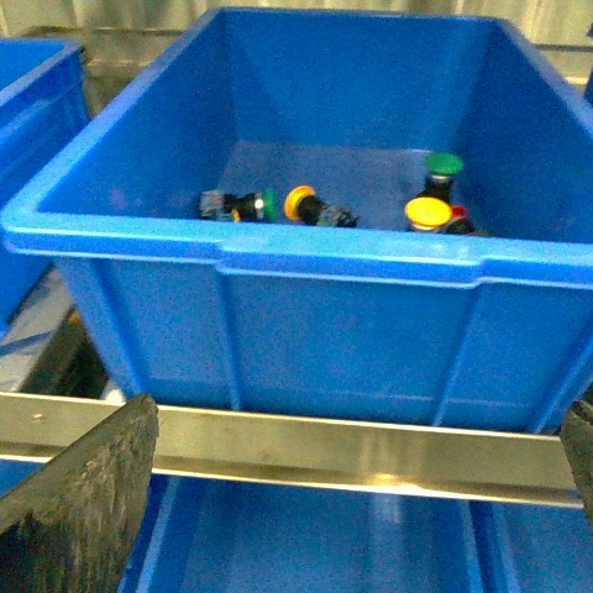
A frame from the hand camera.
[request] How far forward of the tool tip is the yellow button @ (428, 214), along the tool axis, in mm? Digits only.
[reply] 390
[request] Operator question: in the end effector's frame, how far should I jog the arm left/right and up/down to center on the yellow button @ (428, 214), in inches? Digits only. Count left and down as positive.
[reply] -4.4, 3.9
